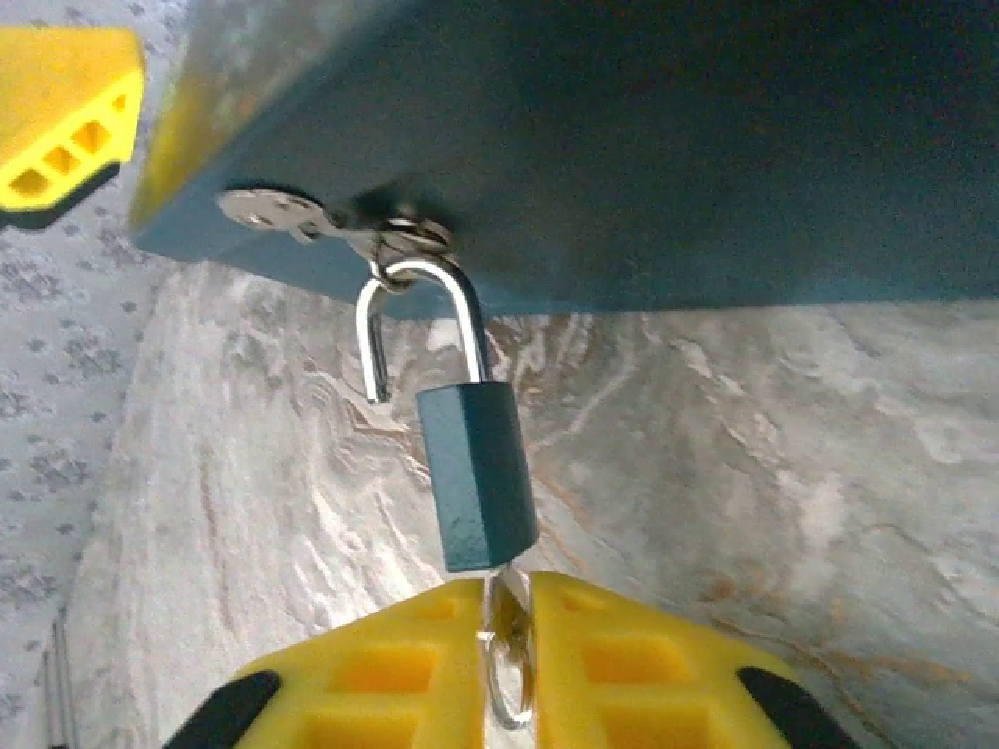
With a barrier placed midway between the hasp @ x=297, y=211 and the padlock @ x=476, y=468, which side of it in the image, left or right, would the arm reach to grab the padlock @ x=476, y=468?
right
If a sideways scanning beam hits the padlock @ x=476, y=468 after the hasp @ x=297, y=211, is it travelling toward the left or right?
right
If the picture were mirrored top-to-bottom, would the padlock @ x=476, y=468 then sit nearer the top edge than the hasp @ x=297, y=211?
yes
